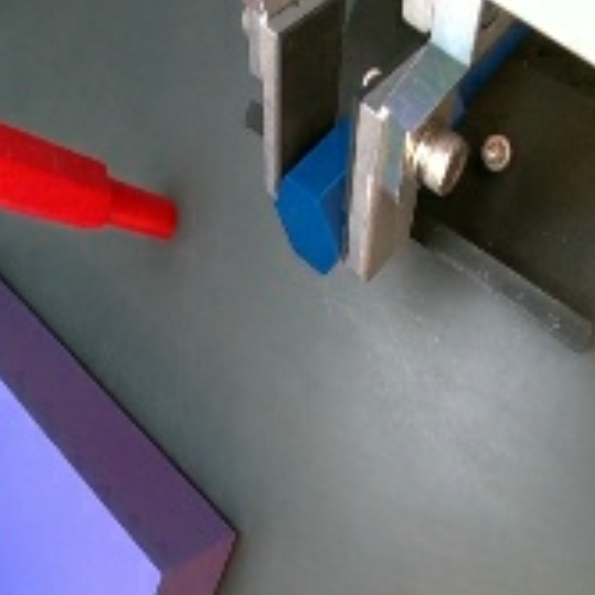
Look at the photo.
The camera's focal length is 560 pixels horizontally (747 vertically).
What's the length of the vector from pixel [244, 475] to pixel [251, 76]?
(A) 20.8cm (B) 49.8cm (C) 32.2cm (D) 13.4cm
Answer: D
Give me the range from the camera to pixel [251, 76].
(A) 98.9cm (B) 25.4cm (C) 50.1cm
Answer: B
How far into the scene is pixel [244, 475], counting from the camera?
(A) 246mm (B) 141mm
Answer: A
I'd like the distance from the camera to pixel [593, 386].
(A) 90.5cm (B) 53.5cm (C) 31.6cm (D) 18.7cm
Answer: D
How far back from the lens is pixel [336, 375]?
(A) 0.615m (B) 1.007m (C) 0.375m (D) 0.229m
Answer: D
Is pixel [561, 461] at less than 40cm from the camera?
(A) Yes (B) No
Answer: A
